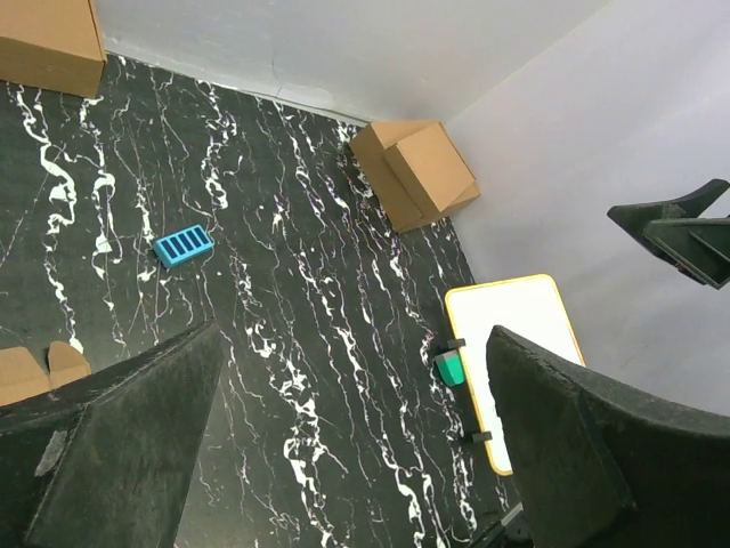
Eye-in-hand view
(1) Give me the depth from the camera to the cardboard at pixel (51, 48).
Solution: It's roughly 16.7 inches from the lens.
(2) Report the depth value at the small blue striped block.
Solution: The camera is 18.5 inches from the small blue striped block.
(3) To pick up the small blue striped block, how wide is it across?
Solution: I'd say 1.3 inches.
